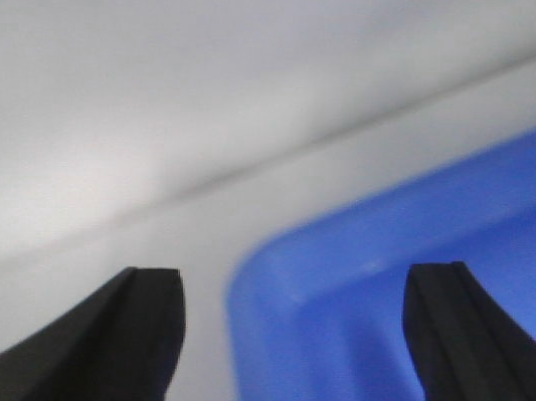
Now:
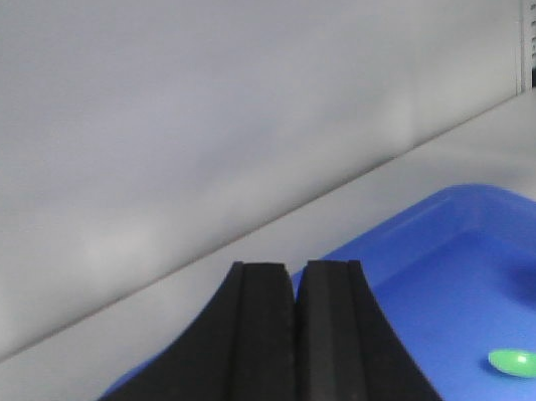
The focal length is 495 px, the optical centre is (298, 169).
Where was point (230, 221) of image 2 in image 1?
[394, 92]
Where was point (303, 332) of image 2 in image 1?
on the gripper
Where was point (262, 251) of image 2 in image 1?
[432, 129]
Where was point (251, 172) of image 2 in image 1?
[426, 31]
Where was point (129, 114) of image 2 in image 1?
out of view
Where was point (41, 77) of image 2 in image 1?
out of view
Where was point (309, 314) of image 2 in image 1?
on the gripper
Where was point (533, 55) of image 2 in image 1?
out of view
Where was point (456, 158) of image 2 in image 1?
out of view
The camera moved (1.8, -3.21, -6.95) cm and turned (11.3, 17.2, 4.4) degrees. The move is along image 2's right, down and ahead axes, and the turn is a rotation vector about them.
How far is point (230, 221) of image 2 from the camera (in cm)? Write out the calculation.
Same point in image 1: (394, 92)
Lens distortion: small
Without the rotation = (394, 92) rotated by (-11.3, -17.2, -4.4) degrees = (241, 190)
Disparity in y = 190 − 221 = -31 px
Pixels from centre = 190 − 169 = 21 px
Depth = (focal length × move down − pixels from centre × move ahead) ÷ disparity = (495 × (-3.21) − 21 × (-6.95)) ÷ (-31) = (-1588.95 − (-145.95)) ÷ (-31) = -1443 ÷ (-31) = 46.5 cm
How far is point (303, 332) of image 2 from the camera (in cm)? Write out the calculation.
Same point in image 1: it moves with the camera, so can't triangulate
Depth by eye ≈ 8.8 cm
